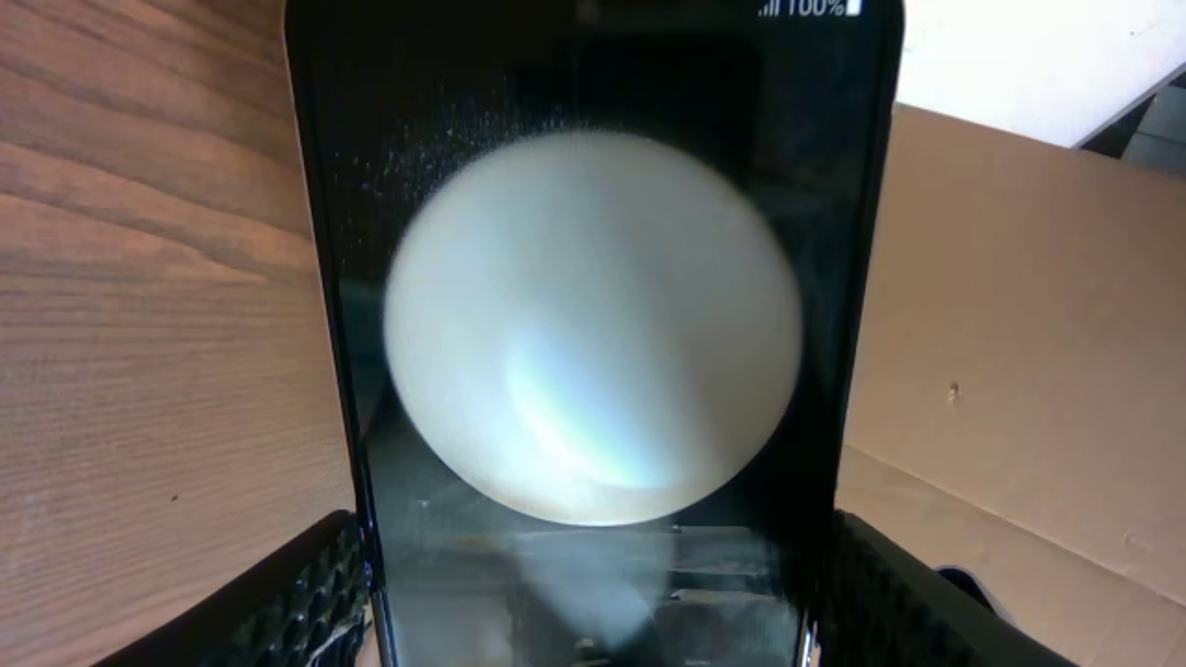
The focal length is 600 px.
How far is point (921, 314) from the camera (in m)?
0.71
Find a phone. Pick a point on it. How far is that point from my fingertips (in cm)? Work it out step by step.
Where the fingertips would meet: at (591, 547), depth ≈ 9.5 cm
Phone: at (751, 82), depth ≈ 7.0 cm
Ahead = object depth - fingertip depth = 7.0 - 9.5 = -2.5 cm
Right of the fingertips ≈ 1.9 cm
Down from the fingertips ≈ -6.3 cm
Distance = √(ahead² + right² + down²) = √((-2.5)² + 1.9² + (-6.3)²) = 7.0 cm
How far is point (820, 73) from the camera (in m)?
0.07
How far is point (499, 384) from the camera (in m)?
0.08
